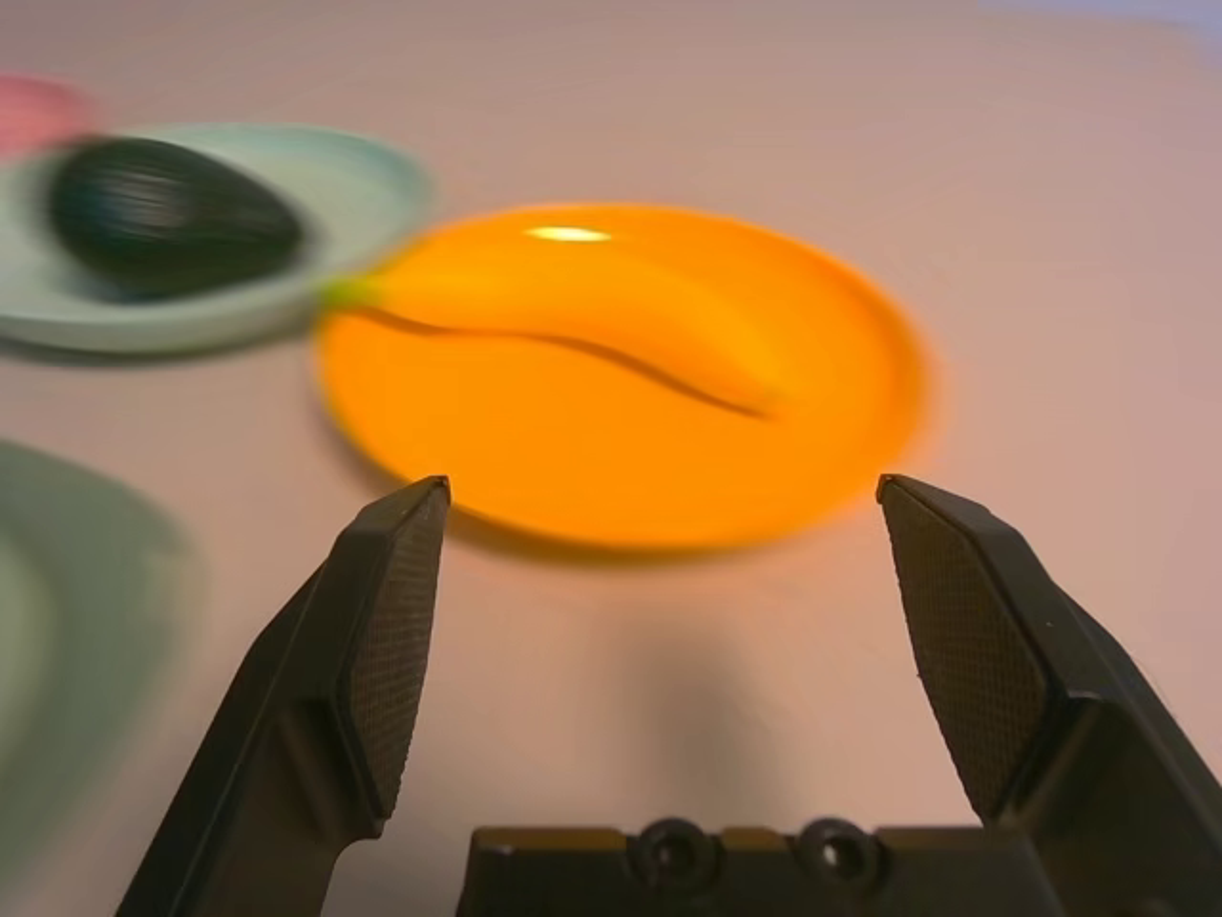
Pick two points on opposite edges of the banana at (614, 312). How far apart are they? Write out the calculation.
Physical span ~ 14.5 cm
Endpoints: (402, 259), (776, 353)
Span in the image = sqrt((776 - 402)**2 + (353 - 259)**2) = 386 px
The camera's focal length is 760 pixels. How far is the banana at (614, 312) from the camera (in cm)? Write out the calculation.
Distance = focal length * physical span / span in the image = 760 * 14.5 / 386 = 28.5 cm
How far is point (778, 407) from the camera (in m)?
0.24
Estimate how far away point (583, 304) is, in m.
0.28
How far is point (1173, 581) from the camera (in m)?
0.20
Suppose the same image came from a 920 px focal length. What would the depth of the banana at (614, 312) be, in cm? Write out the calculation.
Distance = focal length * physical span / span in the image = 920 * 14.5 / 386 = 34.6 cm
